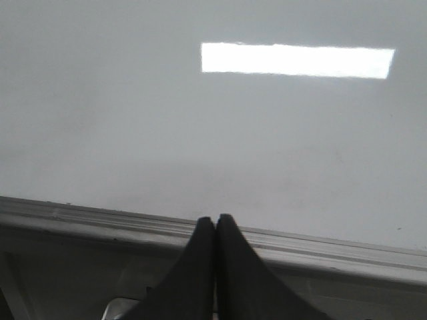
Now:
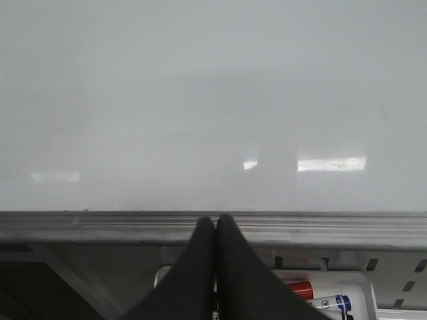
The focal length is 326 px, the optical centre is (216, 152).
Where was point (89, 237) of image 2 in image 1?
[64, 228]
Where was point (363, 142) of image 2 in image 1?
[321, 177]
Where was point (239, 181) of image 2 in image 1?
[215, 195]
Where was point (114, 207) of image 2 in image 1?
[96, 204]
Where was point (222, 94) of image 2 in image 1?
[213, 121]
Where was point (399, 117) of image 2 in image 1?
[350, 161]
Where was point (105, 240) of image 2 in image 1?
[80, 233]
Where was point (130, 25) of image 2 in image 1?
[148, 56]
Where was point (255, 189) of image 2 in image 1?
[228, 205]
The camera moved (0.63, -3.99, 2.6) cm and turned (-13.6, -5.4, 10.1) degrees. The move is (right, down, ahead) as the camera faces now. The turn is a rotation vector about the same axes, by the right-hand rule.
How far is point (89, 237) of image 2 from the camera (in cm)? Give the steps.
Match in image 1: (64, 228)
Lens distortion: small
With the camera's turn undone = (64, 228) rotated by (13.6, 5.4, -10.1) degrees = (112, 169)
Parallax in y = 169 - 237 = -68 px
Pixels from centre = 169 - 152 = 17 px
Depth = (focal length * move down - pixels from centre * move ahead) / parallax = (326 * (-3.99) - 17 * 2.6) / (-68) = (-1300.74 - 44.2) / (-68) = -1344.94 / (-68) = 19.8 cm
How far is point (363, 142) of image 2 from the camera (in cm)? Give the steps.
Match in image 1: (321, 177)
Lens distortion: small
With the camera's turn undone = (321, 177) rotated by (13.6, 5.4, -10.1) degrees = (354, 76)
Parallax in y = 76 - 142 = -66 px
Pixels from centre = 76 - 152 = -76 px
Depth = (focal length * move down - pixels from centre * move ahead) / parallax = (326 * (-3.99) - (-76) * 2.6) / (-66) = (-1300.74 - (-197.6)) / (-66) = -1103.14 / (-66) = 16.7 cm
